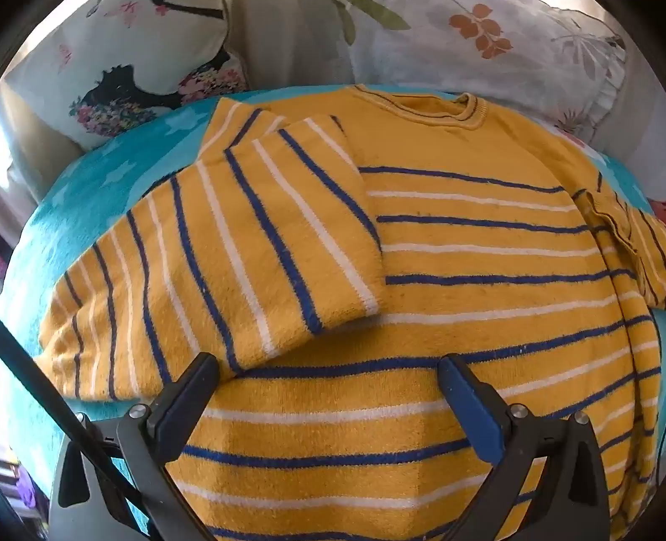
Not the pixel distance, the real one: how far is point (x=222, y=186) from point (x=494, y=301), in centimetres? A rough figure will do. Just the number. 16
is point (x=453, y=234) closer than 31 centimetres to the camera yes
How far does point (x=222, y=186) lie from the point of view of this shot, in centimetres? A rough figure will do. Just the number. 13
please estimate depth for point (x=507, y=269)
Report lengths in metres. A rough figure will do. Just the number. 0.12
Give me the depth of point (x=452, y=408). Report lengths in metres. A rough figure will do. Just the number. 0.08
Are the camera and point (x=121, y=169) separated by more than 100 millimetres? yes
